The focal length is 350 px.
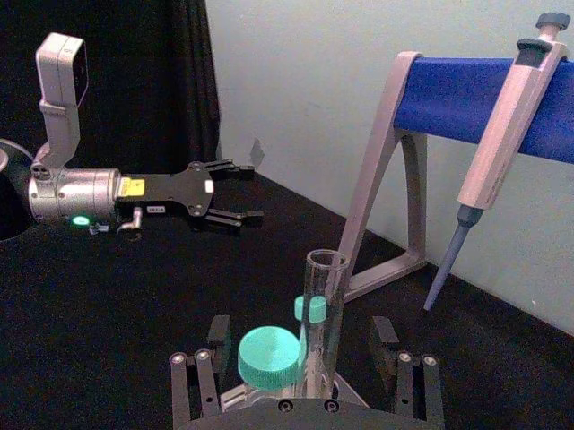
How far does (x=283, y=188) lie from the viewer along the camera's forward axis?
76.1cm

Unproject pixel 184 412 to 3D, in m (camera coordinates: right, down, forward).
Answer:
(-0.033, 0.065, 0.116)

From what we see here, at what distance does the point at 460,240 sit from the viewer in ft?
0.922

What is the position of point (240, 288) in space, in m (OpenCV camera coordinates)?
(-0.054, 0.091, 0.437)

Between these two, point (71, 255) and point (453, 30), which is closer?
point (453, 30)

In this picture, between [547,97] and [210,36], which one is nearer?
[547,97]

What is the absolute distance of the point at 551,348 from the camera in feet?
1.146

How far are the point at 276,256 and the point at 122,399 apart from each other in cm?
26.5

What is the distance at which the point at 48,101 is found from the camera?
0.878 feet

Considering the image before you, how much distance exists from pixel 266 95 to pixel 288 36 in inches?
5.37

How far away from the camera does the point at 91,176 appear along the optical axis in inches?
13.78

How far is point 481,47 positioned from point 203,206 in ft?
1.139

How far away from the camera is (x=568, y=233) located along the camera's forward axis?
35.4cm

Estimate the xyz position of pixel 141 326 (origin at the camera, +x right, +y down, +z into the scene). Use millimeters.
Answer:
(-154, 119, 376)

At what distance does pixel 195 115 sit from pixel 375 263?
0.664 metres

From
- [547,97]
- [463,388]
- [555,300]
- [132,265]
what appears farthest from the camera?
[132,265]

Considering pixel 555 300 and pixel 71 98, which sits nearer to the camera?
pixel 71 98

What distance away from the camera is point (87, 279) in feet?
1.496

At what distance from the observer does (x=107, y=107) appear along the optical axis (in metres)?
0.843

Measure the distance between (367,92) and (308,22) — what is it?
17.8cm

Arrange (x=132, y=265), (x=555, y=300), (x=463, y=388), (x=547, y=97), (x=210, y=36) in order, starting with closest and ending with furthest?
1. (x=547, y=97)
2. (x=463, y=388)
3. (x=555, y=300)
4. (x=132, y=265)
5. (x=210, y=36)

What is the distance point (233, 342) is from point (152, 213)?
15.7cm

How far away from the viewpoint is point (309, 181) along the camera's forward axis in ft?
2.306
